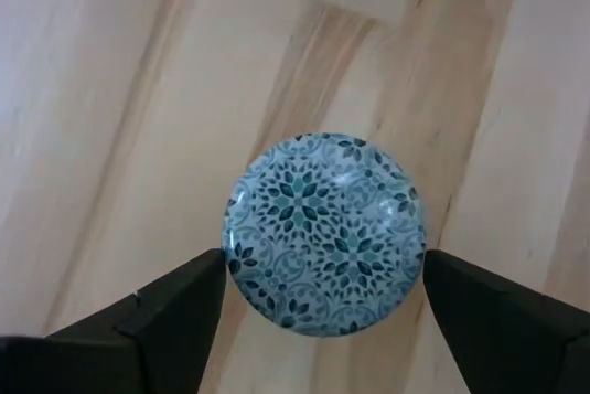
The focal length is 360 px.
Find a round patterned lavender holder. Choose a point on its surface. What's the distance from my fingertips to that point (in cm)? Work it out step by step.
Where the fingertips would meet: pixel (327, 264), depth ≈ 11.0 cm
Round patterned lavender holder: pixel (324, 231), depth ≈ 10.5 cm
Ahead = object depth − fingertip depth = 10.5 − 11.0 = -0.5 cm
Right of the fingertips ≈ -0.1 cm
Down from the fingertips ≈ -1.1 cm
Straight-line distance = √(ahead² + right² + down²) = √((-0.5)² + (-0.1)² + (-1.1)²) = 1.2 cm
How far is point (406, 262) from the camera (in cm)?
10.5
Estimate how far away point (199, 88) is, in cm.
15.1
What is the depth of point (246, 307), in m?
0.146
